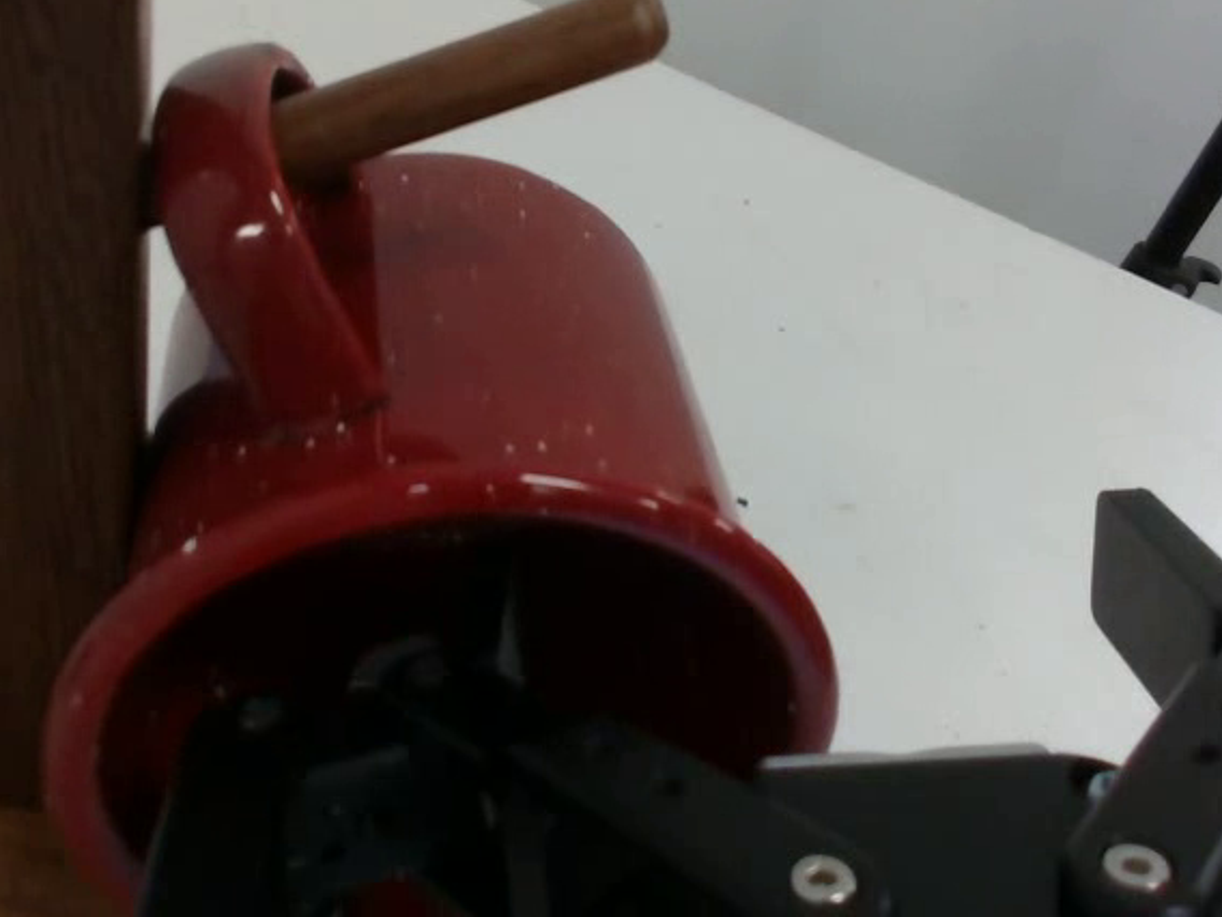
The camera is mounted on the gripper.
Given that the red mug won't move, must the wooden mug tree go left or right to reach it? right
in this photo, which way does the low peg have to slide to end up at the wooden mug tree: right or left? left
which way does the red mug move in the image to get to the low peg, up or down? up
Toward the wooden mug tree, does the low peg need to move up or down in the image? down
